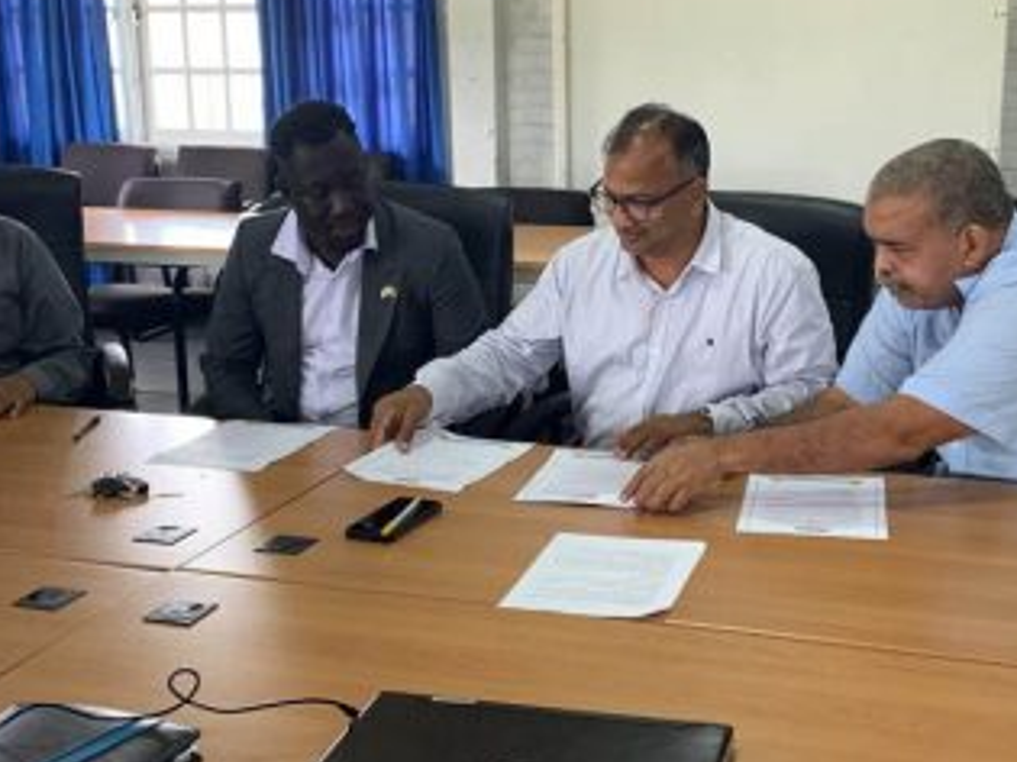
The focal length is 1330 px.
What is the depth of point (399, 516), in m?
1.825
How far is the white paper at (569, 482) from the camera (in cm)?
202.7
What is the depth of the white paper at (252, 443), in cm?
224.8
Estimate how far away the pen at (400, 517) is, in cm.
182.1
